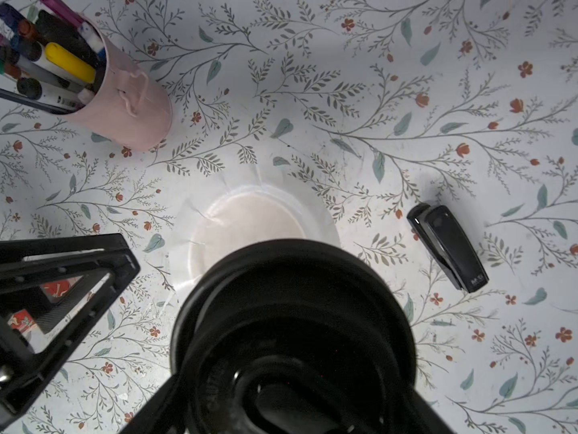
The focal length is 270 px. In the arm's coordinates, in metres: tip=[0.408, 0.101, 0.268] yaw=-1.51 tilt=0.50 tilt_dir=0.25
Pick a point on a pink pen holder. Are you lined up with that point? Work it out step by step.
Pink pen holder: at (129, 113)
Going straight down, the gripper lands at: (292, 391)
Error right in the image ≈ -0.198 m
Error up in the image ≈ 0.178 m
Image right, in the arm's axes = (cos(yaw), sin(yaw)) = (cos(-1.51), sin(-1.51)) = (0.061, -0.998)
Image up, in the arm's axes = (-sin(yaw), cos(yaw)) = (0.998, 0.061)
Move = error right × image right + error up × image up = -0.198 × (0.061, -0.998) + 0.178 × (0.998, 0.061) = (0.166, 0.208) m
Goal = tip + move = (0.408, 0.101) + (0.166, 0.208) = (0.574, 0.309) m
Length of the move = √(0.166² + 0.208²) = 0.266 m
Lined up (within 0.02 m)? 0.266 ≥ 0.02, so no
